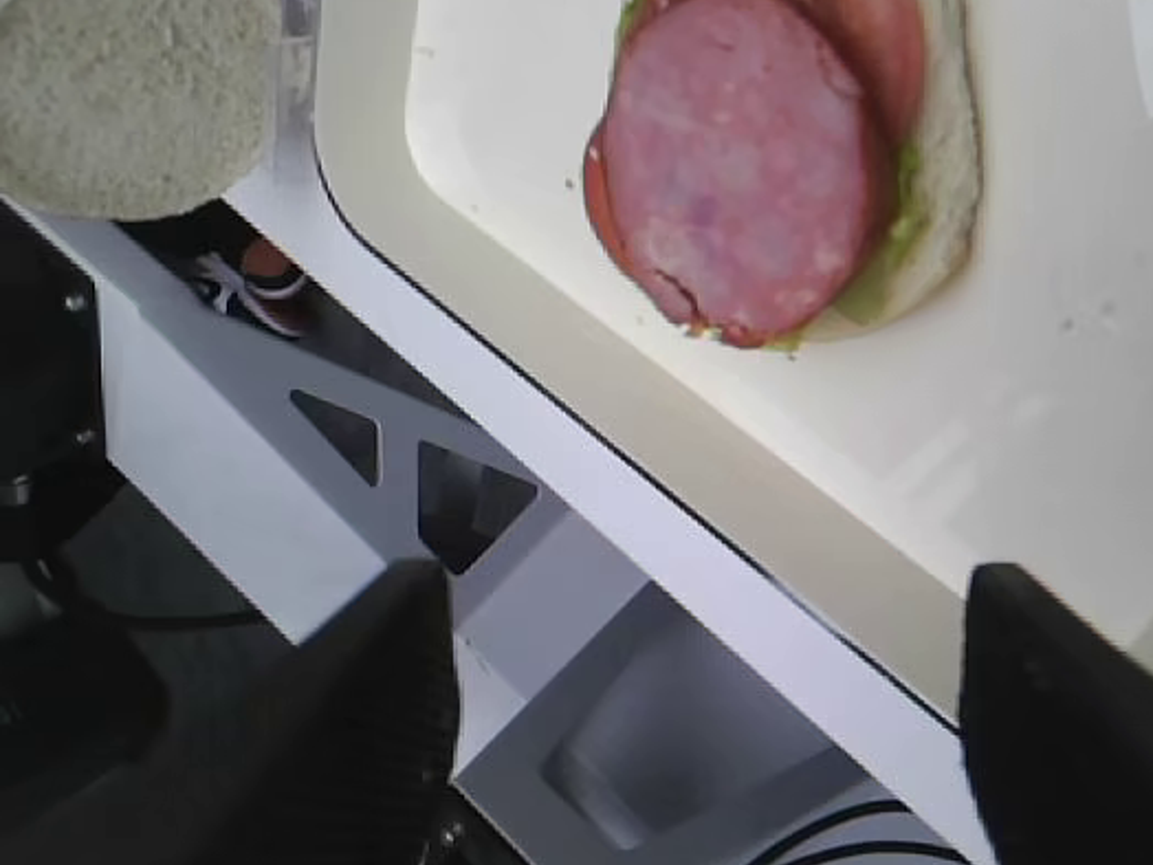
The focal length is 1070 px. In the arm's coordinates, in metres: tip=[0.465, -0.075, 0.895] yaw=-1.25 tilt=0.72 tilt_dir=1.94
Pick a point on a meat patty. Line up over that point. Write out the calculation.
Meat patty: pixel (742, 155)
Spot straight below the gripper: (1114, 343)
Gap right in the image ≈ -0.057 m
Gap up in the image ≈ 0.033 m
Image right, in the arm's axes = (cos(yaw), sin(yaw)) = (cos(-1.25), sin(-1.25)) = (0.315, -0.949)
Image up, in the arm's axes = (-sin(yaw), cos(yaw)) = (0.949, 0.315)
Move = gap right × image right + gap up × image up = -0.057 × (0.315, -0.949) + 0.033 × (0.949, 0.315) = (0.013, 0.064) m
Target = tip + move = (0.465, -0.075) + (0.013, 0.064) = (0.478, -0.011) m
Distance to move = √(0.013² + 0.064²) = 0.065 m
Lined up already (within 0.02 m)? 0.065 ≥ 0.02, so no
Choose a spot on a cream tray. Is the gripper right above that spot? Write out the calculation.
Cream tray: pixel (1057, 384)
Spot straight below the gripper: (1114, 343)
Gap right in the image ≈ -0.010 m
Gap up in the image ≈ -0.011 m
Image right, in the arm's axes = (cos(yaw), sin(yaw)) = (cos(-1.25), sin(-1.25)) = (0.315, -0.949)
Image up, in the arm's axes = (-sin(yaw), cos(yaw)) = (0.949, 0.315)
Move = gap right × image right + gap up × image up = -0.010 × (0.315, -0.949) + (-0.011) × (0.949, 0.315) = (-0.014, 0.006) m
Target = tip + move = (0.465, -0.075) + (-0.014, 0.006) = (0.451, -0.069) m
Distance to move = √((-0.014)² + 0.006²) = 0.015 m
Lined up (within 0.02 m)? 0.015 < 0.02, so yes
